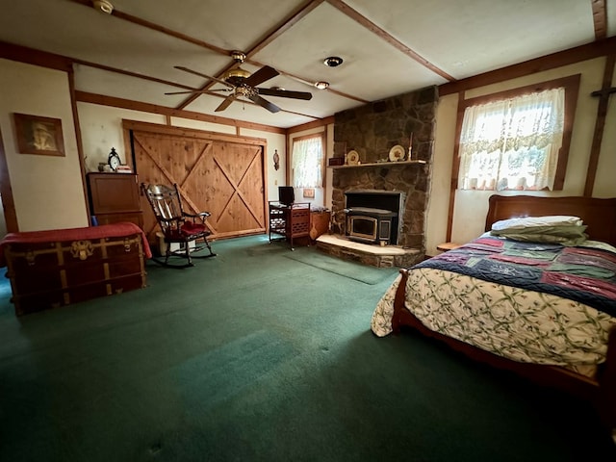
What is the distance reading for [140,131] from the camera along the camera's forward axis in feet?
14.1

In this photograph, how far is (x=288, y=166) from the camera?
6410mm

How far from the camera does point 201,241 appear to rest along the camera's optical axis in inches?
209

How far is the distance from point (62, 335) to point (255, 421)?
1864mm

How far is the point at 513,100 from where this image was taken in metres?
2.96

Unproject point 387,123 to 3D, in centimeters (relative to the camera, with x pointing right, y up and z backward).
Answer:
(132, 179, -413)

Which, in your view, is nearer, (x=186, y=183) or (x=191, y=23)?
(x=191, y=23)

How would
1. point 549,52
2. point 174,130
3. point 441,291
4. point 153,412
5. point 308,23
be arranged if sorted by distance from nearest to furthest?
point 153,412 < point 441,291 < point 308,23 < point 549,52 < point 174,130

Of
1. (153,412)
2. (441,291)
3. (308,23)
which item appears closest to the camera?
(153,412)

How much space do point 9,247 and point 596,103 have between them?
5822 millimetres

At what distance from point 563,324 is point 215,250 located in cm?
453

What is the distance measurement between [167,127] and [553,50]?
553 centimetres

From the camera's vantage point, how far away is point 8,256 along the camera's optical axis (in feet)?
7.33

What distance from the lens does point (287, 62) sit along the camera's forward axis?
284cm

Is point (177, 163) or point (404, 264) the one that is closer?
point (404, 264)

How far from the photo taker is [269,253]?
445cm

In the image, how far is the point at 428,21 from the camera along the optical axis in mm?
2123

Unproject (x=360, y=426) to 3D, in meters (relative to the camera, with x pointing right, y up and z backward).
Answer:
(0.27, -1.00, -1.26)

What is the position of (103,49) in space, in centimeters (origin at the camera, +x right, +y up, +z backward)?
(-213, 189, -259)

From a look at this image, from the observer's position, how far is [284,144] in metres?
6.36

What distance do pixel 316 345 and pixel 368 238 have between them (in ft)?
8.87

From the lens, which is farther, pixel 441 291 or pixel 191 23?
pixel 191 23

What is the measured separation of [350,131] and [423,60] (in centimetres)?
194
